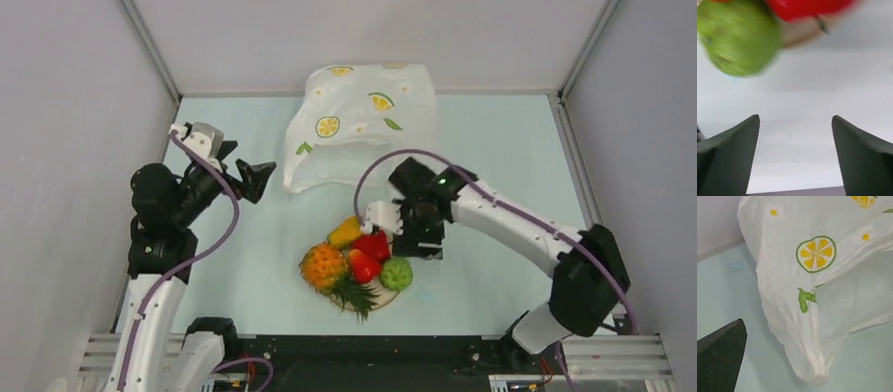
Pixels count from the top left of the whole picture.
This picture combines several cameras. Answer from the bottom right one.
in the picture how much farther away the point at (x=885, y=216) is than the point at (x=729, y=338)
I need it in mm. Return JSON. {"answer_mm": 340}
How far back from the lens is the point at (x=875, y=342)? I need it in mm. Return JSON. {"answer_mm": 489}
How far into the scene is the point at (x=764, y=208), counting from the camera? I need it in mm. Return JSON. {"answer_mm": 483}
